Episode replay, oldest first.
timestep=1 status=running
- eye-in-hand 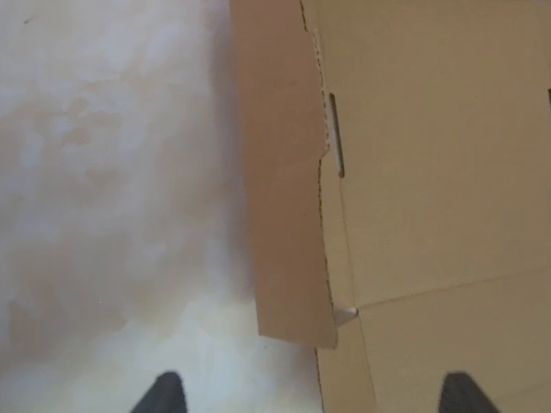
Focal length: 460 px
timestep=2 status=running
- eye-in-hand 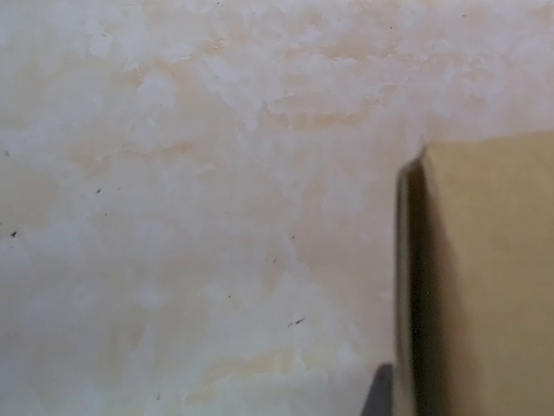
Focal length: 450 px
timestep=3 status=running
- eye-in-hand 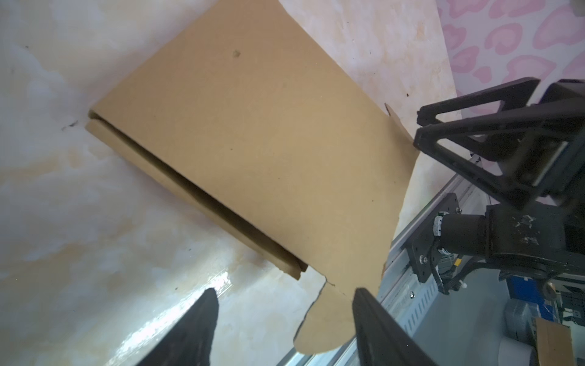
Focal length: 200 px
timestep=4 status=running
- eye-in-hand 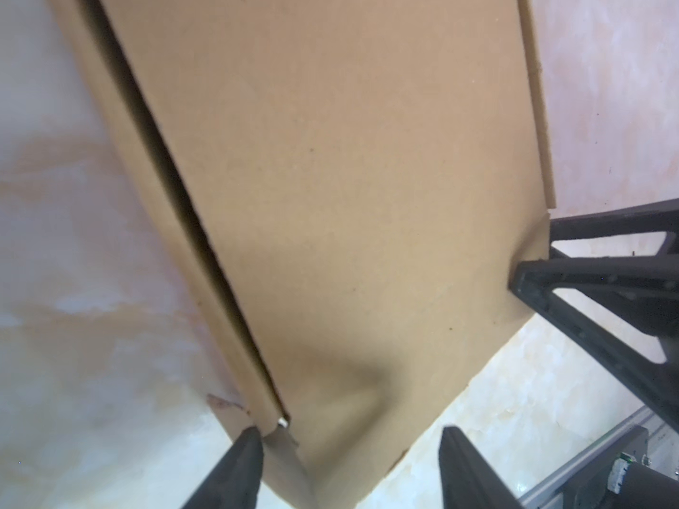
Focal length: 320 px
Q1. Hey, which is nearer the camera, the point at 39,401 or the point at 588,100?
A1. point at 39,401

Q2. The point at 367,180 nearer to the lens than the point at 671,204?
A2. yes

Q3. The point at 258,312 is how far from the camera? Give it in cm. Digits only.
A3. 7.6

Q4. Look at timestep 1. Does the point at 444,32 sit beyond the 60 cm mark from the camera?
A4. no

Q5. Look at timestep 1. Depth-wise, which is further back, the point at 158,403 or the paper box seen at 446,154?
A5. paper box seen at 446,154

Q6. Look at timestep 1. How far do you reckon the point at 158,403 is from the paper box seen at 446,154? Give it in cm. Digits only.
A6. 19.7

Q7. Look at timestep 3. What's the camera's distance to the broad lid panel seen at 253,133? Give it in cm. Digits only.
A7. 13.0

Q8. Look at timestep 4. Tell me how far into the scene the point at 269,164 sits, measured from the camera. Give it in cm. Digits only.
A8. 7.6

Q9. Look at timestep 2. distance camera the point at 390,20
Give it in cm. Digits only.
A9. 32.6

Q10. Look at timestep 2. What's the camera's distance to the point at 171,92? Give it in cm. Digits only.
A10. 33.3

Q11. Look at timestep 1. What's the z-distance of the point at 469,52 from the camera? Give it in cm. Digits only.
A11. 25.1

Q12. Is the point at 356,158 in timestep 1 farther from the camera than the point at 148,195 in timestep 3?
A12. yes

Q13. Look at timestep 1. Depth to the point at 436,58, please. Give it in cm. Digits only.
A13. 24.4

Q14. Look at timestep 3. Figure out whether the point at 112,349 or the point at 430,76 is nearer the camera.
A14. point at 112,349

